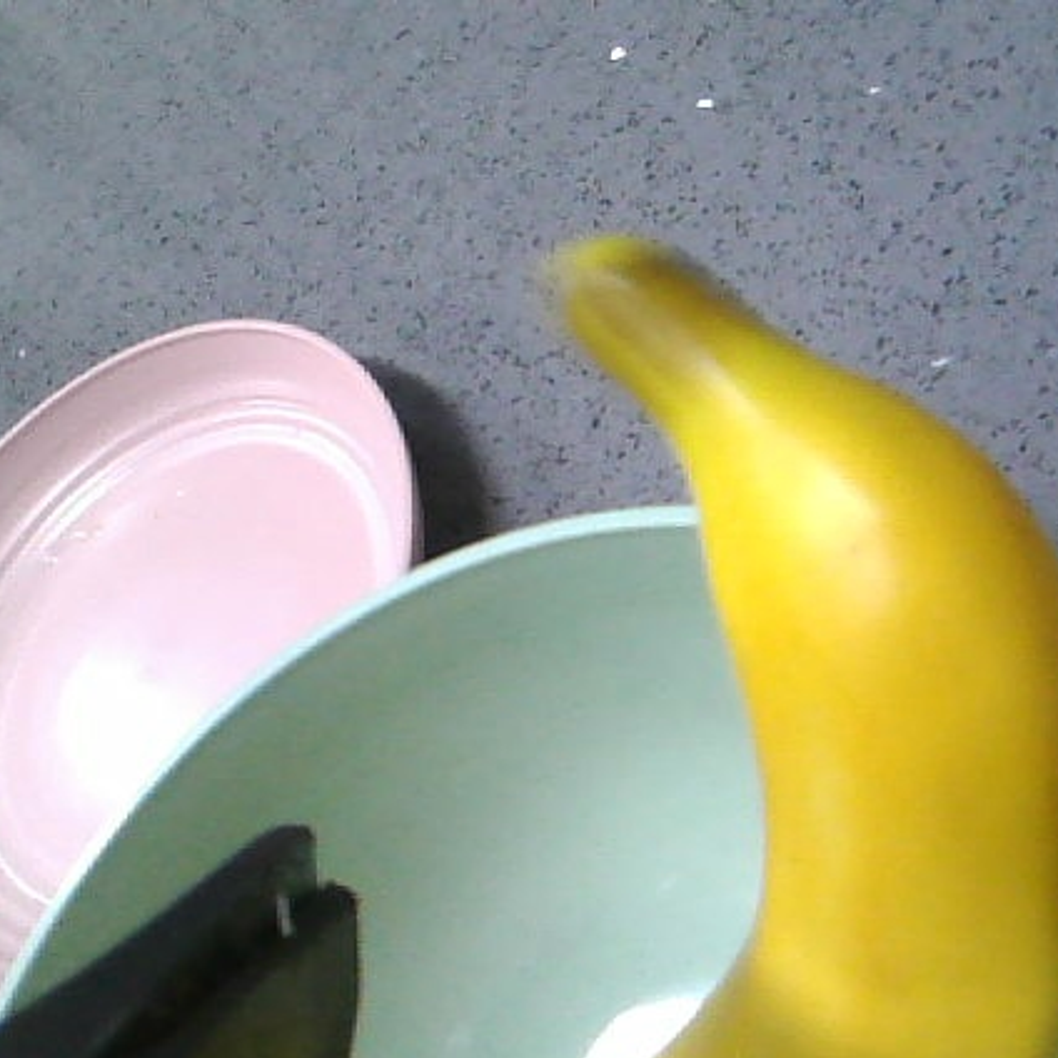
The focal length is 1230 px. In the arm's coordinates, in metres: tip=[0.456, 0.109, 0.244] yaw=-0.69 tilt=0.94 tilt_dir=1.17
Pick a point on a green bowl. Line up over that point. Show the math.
Green bowl: at (510, 747)
Where the gripper would land: (779, 947)
Error right in the picture ≈ -0.065 m
Error up in the picture ≈ 0.052 m
Picture right, in the arm's axes = (cos(yaw), sin(yaw)) = (cos(-0.69), sin(-0.69)) = (0.771, -0.637)
Picture up, in the arm's axes = (-sin(yaw), cos(yaw)) = (0.637, 0.771)
Move = error right × picture right + error up × picture up = -0.065 × (0.771, -0.637) + 0.052 × (0.637, 0.771) = (-0.017, 0.081) m
Goal = tip + move = (0.456, 0.109) + (-0.017, 0.081) = (0.439, 0.190) m
Distance to move = √((-0.017)² + 0.081²) = 0.083 m
Lined up to begin with (within 0.02 m)? 0.083 ≥ 0.02, so no
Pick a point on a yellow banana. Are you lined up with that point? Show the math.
Yellow banana: at (882, 1036)
Where the gripper would land: (779, 947)
Error right in the picture ≈ 0.009 m
Error up in the picture ≈ -0.009 m
Picture right, in the arm's axes = (cos(yaw), sin(yaw)) = (cos(-0.69), sin(-0.69)) = (0.771, -0.637)
Picture up, in the arm's axes = (-sin(yaw), cos(yaw)) = (0.637, 0.771)
Move = error right × picture right + error up × picture up = 0.009 × (0.771, -0.637) + (-0.009) × (0.637, 0.771) = (0.001, -0.013) m
Goal = tip + move = (0.456, 0.109) + (0.001, -0.013) = (0.457, 0.096) m
Distance to move = √(0.001² + (-0.013)²) = 0.013 m
Lined up (within 0.02 m)? 0.013 < 0.02, so yes
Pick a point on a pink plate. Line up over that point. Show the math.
Pink plate: at (205, 497)
Where the gripper would land: (779, 947)
Error right in the picture ≈ -0.201 m
Error up in the picture ≈ 0.168 m
Picture right, in the arm's axes = (cos(yaw), sin(yaw)) = (cos(-0.69), sin(-0.69)) = (0.771, -0.637)
Picture up, in the arm's axes = (-sin(yaw), cos(yaw)) = (0.637, 0.771)
Move = error right × picture right + error up × picture up = -0.201 × (0.771, -0.637) + 0.168 × (0.637, 0.771) = (-0.048, 0.258) m
Goal = tip + move = (0.456, 0.109) + (-0.048, 0.258) = (0.408, 0.367) m
Distance to move = √((-0.048)² + 0.258²) = 0.262 m
Lined up to begin with (within 0.02 m)? 0.262 ≥ 0.02, so no
